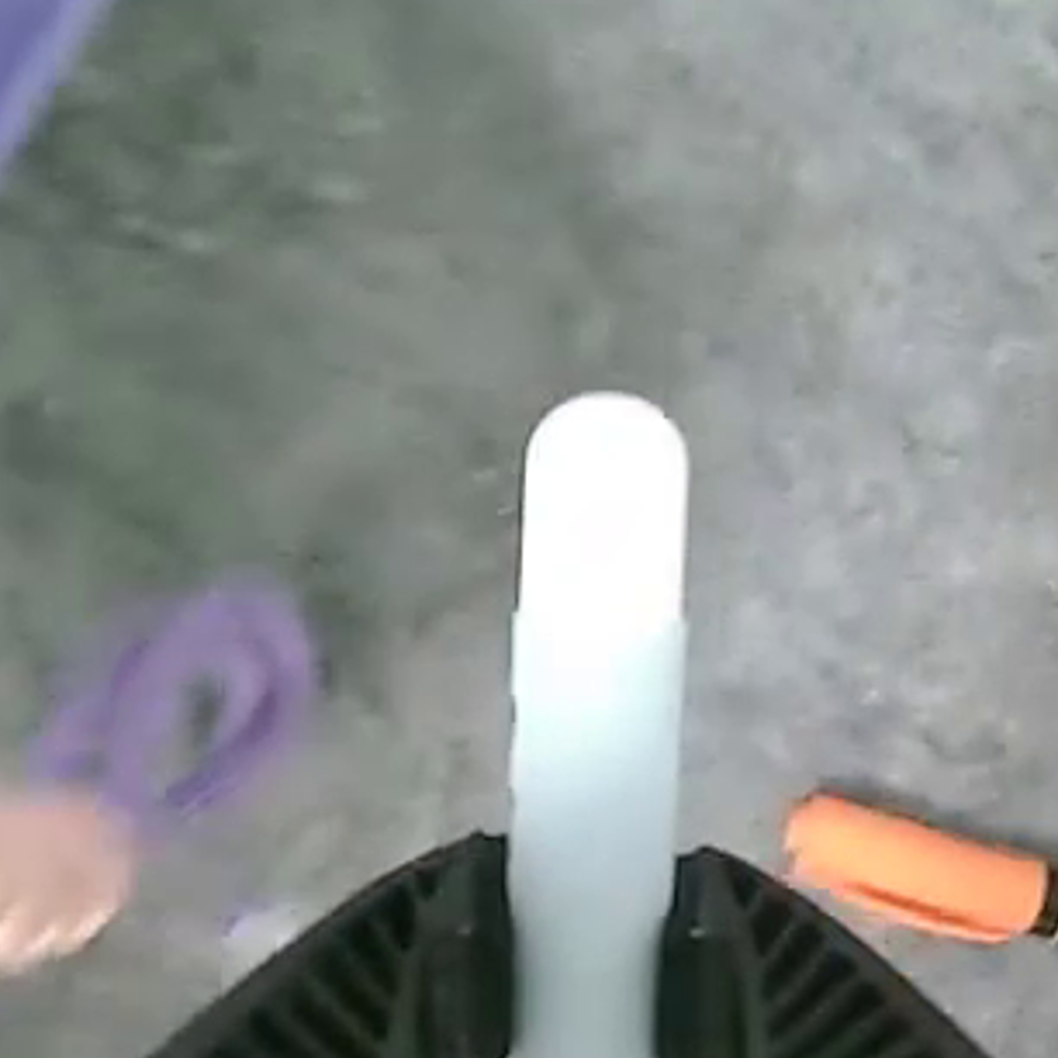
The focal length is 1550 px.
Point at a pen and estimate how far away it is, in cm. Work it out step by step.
Location: (599, 606)
Endpoints: (516, 928), (657, 934)
Span in the image = sqrt((657 - 516)^2 + (934 - 928)^2) = 141 px
Real span ≈ 1.2 cm
Depth = focal length * real span / span in the image = 1550 * 1.2 / 141 = 13.2 cm
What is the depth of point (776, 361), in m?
0.239
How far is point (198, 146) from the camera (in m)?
0.233
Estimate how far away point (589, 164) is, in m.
0.234
